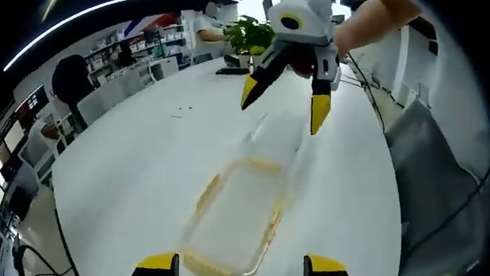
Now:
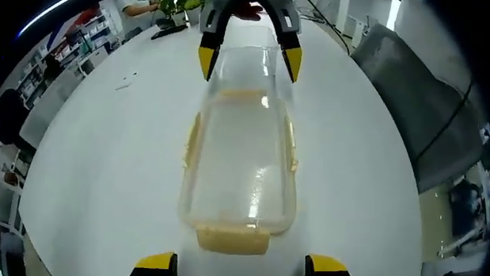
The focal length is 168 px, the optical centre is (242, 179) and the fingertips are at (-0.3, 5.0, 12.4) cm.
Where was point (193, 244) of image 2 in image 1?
[181, 262]
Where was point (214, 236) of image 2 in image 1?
[194, 262]
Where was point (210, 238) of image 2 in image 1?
[192, 262]
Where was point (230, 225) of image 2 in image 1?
[208, 259]
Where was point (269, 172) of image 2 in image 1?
[253, 236]
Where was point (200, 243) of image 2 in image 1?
[184, 263]
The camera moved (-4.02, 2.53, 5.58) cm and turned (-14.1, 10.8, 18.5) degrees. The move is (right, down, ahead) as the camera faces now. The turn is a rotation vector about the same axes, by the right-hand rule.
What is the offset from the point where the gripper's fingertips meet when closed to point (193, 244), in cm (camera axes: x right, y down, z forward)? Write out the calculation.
Match in image 1: (181, 262)
Lens distortion: too large to triangulate
Depth ~ 14.4 cm
Right of the camera ~ -4.6 cm
Down from the camera ~ 6.1 cm
Offset = (right, down, depth) - fingertips = (-4.6, 6.1, 14.4) - (-0.3, 5.0, 12.4) = (-4.3, 1.1, 2.0) cm
Would closing now pinch that exact spot? no
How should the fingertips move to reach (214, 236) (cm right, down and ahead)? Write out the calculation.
Match in image 1: (194, 262)
Lens distortion: large, but it mostly cancels out here
With the camera's turn undone = (194, 262) rotated by (14.1, -10.8, -18.5) degrees = (187, 234)
Shift in x = 187 - 214 = -27 px
Pixels from centre = 187 - 242 = -55 px
Depth = (focal length * move right - pixels from centre * move ahead) / shift = (168 * (-4.02) - (-55) * 5.58) / (-27) = (-675.36 - (-306.9)) / (-27) = -368.46 / (-27) = 13.6 cm
Right of the camera ~ -2.4 cm
Down from the camera ~ 4.9 cm
Offset = (right, down, depth) - fingertips = (-2.4, 4.9, 13.6) - (-0.3, 5.0, 12.4) = (-2.1, -0.1, 1.2) cm
Would closing now pinch that exact spot? maybe
